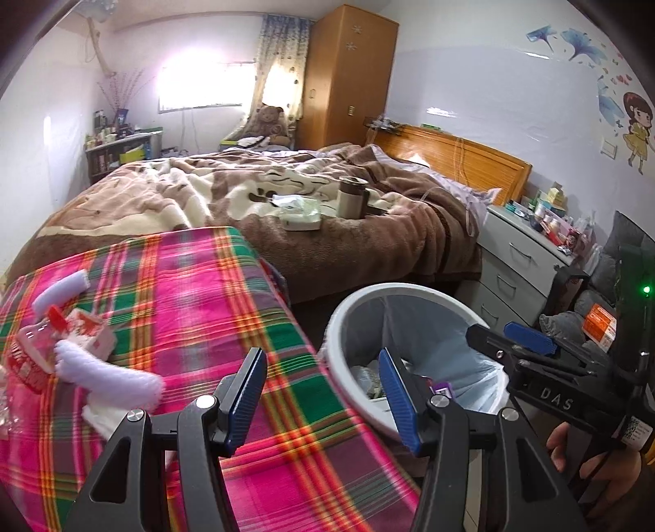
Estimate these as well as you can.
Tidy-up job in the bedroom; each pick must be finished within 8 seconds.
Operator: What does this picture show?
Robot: It shows a bedroom with a bed, a lined bin and a bright plaid cloth holding small items, with black and blue grippers in the foreground.
Operator: Could you check if the plaid cloth located at (x=184, y=295) is closer to the camera than 100 mm?
Robot: No
Operator: depth of the spot at pixel (x=121, y=307)
In mm, please.
Robot: Approx. 244 mm
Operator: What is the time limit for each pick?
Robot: 8 seconds
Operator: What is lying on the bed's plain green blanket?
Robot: The blanket is brown and patterned; a dark cup-like container and a white pack are on it.
Operator: Estimate depth: the spot at pixel (x=207, y=355). In mm, please.
Robot: Approx. 224 mm
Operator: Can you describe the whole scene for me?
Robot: This is a bright bedroom with a bed under a brown patterned blanket, a tall wooden wardrobe and a grey set of drawers with a cluttered top. In front are a pink and green plaid cloth with white rolls and other small items on it, and a round white bin with a liner. Black gripper jaws with blue tips reach in from the bottom, and part of a person's hand shows at the right.
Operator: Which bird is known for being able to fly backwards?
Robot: The hummingbird can fly backwards.
Operator: Check if the spot at pixel (x=488, y=188) is closer to camera than the spot at pixel (x=351, y=258).
Robot: No
